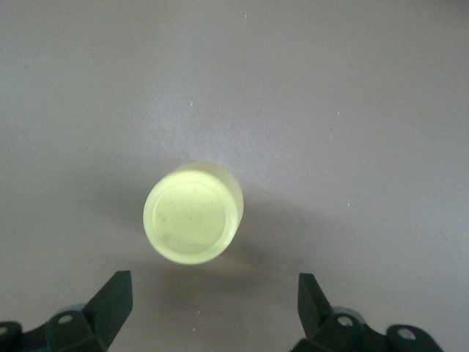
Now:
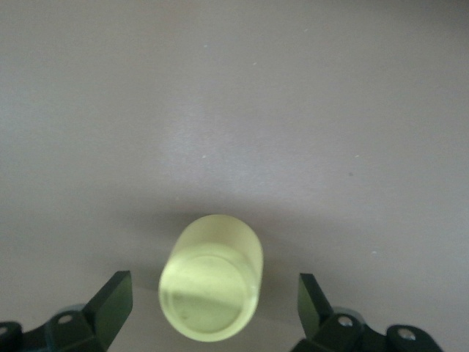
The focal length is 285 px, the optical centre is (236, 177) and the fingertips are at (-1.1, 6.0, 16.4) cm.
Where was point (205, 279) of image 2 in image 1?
[188, 204]
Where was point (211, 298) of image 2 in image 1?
[193, 221]
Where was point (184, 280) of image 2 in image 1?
[168, 203]
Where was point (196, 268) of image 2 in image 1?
[180, 193]
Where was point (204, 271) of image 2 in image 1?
[188, 197]
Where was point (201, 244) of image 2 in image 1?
[186, 171]
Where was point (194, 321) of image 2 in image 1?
[175, 242]
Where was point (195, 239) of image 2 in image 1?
[180, 172]
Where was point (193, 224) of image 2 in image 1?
[180, 166]
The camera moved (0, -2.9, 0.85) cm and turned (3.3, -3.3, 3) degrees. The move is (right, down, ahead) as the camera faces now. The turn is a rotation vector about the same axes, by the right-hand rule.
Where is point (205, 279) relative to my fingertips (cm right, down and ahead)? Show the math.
Match in image 1: (188, 204)
Lens distortion: small
Corrected for the turn = (188, 204) rotated by (-3.3, 3.3, -3) degrees = (206, 222)
Parallax in y = 222 - 279 = -57 px
Pixels from centre = 222 - 177 = 45 px
Depth = (focal length * move down - pixels from centre * move ahead) / parallax = (285 * (-2.9) - 45 * 0.85) / (-57) = (-826.5 - 38.25) / (-57) = -864.75 / (-57) = 15.2 cm
Right of the camera = (x - centre x) * depth / focal length = (205 - 236) * 15.2 / 285 = -1.7 cm
Down from the camera = (y - centre y) * depth / focal length = (279 - 177) * 15.2 / 285 = 5.4 cm
Offset = (right, down, depth) - fingertips = (-1.7, 5.4, 15.2) - (-1.1, 6.0, 16.4) = (-0.6, -0.6, -1.2) cm
Would the fingertips close on that exact spot? yes
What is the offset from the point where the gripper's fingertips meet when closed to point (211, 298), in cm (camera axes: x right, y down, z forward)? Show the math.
Match in image 1: (193, 221)
Lens distortion: small
Corrected for the turn = (193, 221) rotated by (-3.3, 3.3, -3) degrees = (212, 239)
Parallax in y = 239 - 298 = -59 px
Pixels from centre = 239 - 177 = 62 px
Depth = (focal length * move down - pixels from centre * move ahead) / parallax = (285 * (-2.9) - 62 * 0.85) / (-59) = (-826.5 - 52.7) / (-59) = -879.2 / (-59) = 14.9 cm
Right of the camera = (x - centre x) * depth / focal length = (211 - 236) * 14.9 / 285 = -1.3 cm
Down from the camera = (y - centre y) * depth / focal length = (298 - 177) * 14.9 / 285 = 6.3 cm
Offset = (right, down, depth) - fingertips = (-1.3, 6.3, 14.9) - (-1.1, 6.0, 16.4) = (-0.2, 0.3, -1.5) cm
Would the fingertips close on that exact spot? yes
